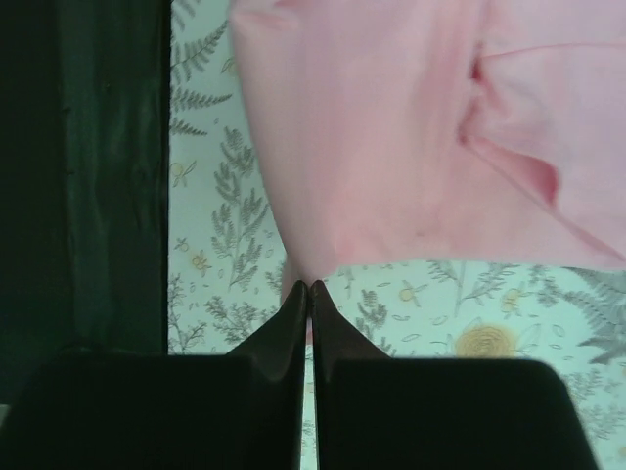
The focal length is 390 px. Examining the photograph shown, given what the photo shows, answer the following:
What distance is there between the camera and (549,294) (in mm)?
275

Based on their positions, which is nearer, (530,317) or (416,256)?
(416,256)

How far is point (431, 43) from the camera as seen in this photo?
20.9cm

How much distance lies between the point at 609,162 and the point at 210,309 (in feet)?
0.905

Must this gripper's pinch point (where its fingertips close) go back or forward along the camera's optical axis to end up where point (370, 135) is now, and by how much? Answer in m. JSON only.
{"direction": "forward", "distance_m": 0.072}

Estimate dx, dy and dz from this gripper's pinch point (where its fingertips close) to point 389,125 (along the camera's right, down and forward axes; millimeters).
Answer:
(45, -84, 72)

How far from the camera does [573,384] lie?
0.974 feet

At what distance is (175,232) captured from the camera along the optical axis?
0.259 meters

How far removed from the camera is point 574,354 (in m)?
0.290

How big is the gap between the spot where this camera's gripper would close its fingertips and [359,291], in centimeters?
12.9

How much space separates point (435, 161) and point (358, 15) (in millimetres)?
91

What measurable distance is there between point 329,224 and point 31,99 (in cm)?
19.9

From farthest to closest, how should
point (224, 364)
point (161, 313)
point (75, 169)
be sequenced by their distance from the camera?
point (161, 313), point (75, 169), point (224, 364)

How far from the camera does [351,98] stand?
0.702 feet

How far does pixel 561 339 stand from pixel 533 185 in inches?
5.14

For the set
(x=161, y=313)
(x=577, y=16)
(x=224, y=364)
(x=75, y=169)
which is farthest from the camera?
(x=161, y=313)

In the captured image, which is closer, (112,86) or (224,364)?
(224,364)

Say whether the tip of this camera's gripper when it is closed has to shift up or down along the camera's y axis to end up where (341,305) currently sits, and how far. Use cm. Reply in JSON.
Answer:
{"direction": "down", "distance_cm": 2.8}

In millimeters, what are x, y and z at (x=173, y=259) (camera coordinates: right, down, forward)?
(-96, 14, 265)

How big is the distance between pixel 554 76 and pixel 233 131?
192 millimetres

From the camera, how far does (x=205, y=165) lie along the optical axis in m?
0.247

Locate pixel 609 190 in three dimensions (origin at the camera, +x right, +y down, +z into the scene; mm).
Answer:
(184, -30, 235)

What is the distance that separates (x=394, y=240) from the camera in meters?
0.244

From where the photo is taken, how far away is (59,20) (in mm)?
223

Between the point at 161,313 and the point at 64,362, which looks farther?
the point at 161,313

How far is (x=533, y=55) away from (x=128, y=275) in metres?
0.289

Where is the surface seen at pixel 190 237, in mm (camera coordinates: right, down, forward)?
(-83, -1, 260)
